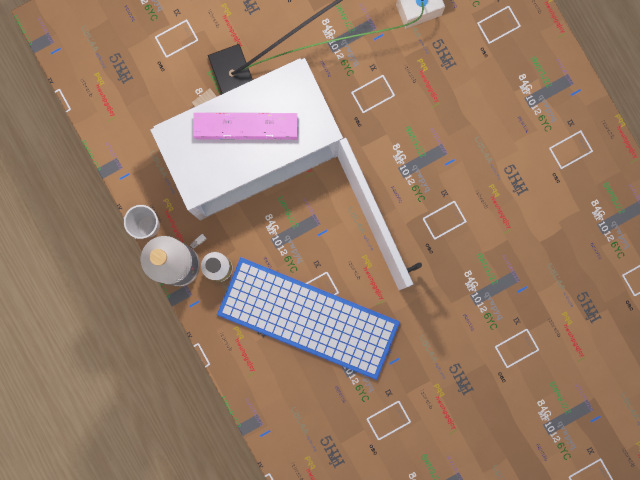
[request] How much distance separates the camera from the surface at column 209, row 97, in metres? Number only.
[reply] 2.35
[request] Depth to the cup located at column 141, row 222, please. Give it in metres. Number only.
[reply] 2.38
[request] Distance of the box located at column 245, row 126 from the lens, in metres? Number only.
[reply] 2.14
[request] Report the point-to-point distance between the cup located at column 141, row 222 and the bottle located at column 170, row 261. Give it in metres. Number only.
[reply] 0.31
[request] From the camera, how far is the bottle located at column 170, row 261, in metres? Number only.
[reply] 2.10
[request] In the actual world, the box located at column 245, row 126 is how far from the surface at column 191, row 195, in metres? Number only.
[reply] 0.17
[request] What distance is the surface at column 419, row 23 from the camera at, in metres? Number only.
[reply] 2.41
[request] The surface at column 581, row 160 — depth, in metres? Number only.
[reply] 2.39
